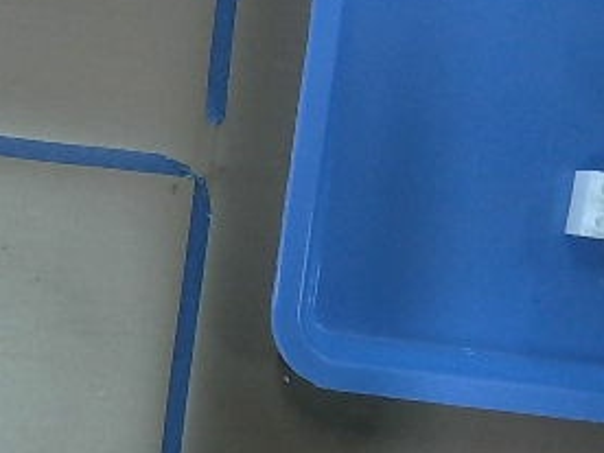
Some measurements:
Prompt: Tell me the distance between the spot at pixel x=375, y=335 and the tray located at x=443, y=88. Answer in m. Tell me briefly.
Response: About 0.129 meters apart.

Prompt: Depth to the spot at pixel x=228, y=370, please. Answer in m. Answer in a sentence.
Response: The camera is 0.517 meters from the spot at pixel x=228, y=370.

Prompt: Need depth of the tray located at x=443, y=88 from the camera. Answer in m. Answer in a sentence.
Response: The depth is 0.523 meters.

Prompt: What's the z-distance of the spot at pixel x=375, y=335 from the camera? Answer in m. Tell me briefly.
Response: Close to 0.525 meters.

Prompt: How far from the camera would you say the spot at pixel x=416, y=189 is? Answer in m. Tell me briefly.
Response: Depth: 0.524 meters.

Prompt: For this image, determine the depth of the spot at pixel x=443, y=447. Answer in m. Tell me briefly.
Response: Estimated at 0.534 meters.

Prompt: Estimate the camera's range to the spot at pixel x=480, y=412. Answer in m. Tell me briefly.
Response: Maybe 0.536 meters.

